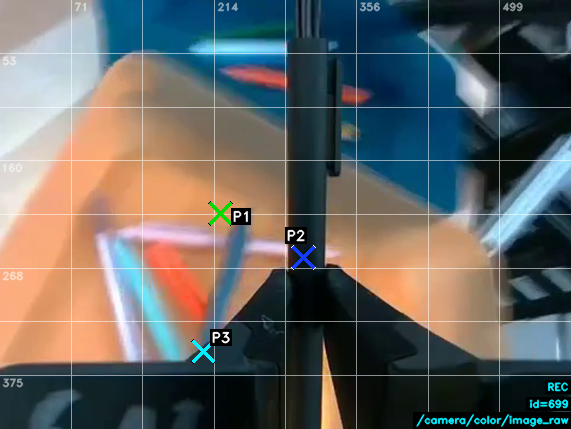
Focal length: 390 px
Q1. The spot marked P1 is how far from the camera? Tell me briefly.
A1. Around 250 mm.

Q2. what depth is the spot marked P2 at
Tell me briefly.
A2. Close to 96 mm.

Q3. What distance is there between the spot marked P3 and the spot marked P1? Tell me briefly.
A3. Around 192 mm, point to point.

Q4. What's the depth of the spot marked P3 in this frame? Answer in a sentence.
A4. The depth is 62 mm.

